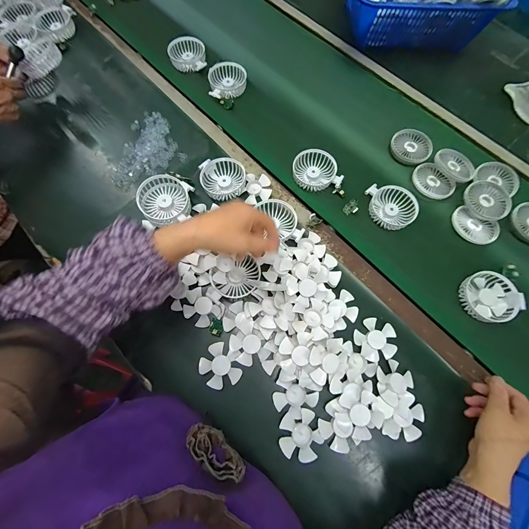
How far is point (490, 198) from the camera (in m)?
0.539
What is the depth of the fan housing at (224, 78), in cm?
64.6
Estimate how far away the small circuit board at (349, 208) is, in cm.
53.9
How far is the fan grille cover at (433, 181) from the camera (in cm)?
56.3
